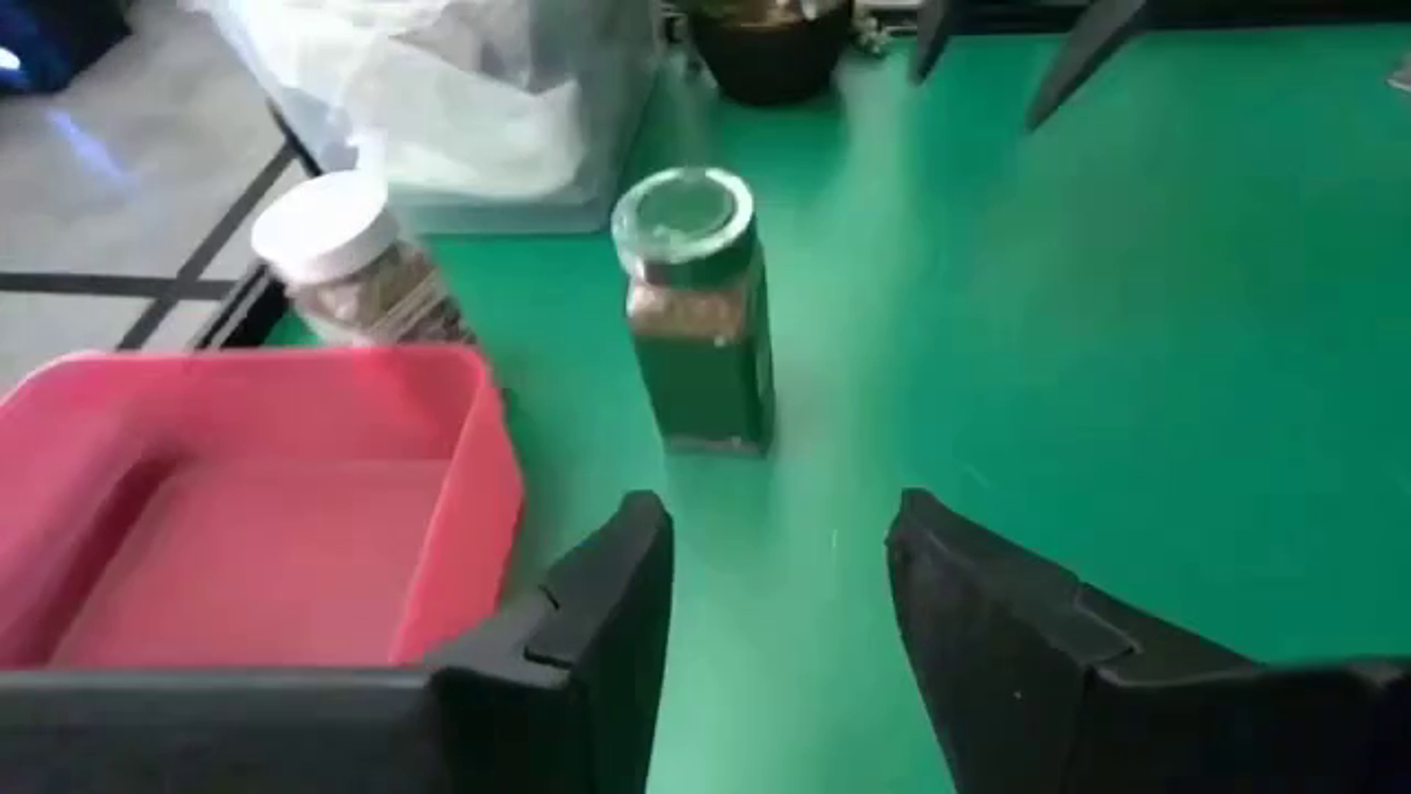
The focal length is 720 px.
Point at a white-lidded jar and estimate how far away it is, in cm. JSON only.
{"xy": [342, 261], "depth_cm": 23.2}
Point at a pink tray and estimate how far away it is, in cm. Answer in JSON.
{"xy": [243, 519], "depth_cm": 29.8}
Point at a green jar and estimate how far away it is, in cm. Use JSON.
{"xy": [695, 342], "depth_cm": 23.3}
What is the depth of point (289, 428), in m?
0.290
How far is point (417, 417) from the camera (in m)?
0.278
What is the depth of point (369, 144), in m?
0.348
